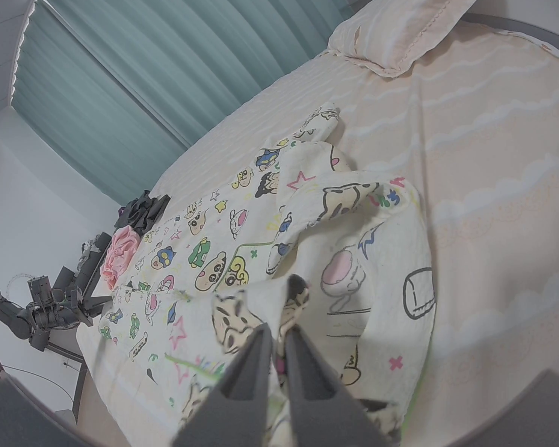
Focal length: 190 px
(1) Estimate depth: point (432, 182). I need it in cm.
Solution: 12.9
(2) If you measured straight from point (171, 288) to point (201, 281) with a ruler, what would you get? I need it in cm.
Solution: 8.7
(3) Can you tell how far point (183, 275) is from the camera? I need it in cm.
Solution: 26.0
(4) Find the distance between point (201, 281) and the camera. I need it in cm.
Solution: 21.6
(5) Tell me: point (101, 185) or point (171, 288), which is nearer the camera?
Solution: point (171, 288)
(6) What depth does the camera see point (428, 143) at? I need it in cm.
Solution: 14.9
(7) Checking: how far is point (136, 212) from my camera right now? I need it in cm.
Solution: 64.4
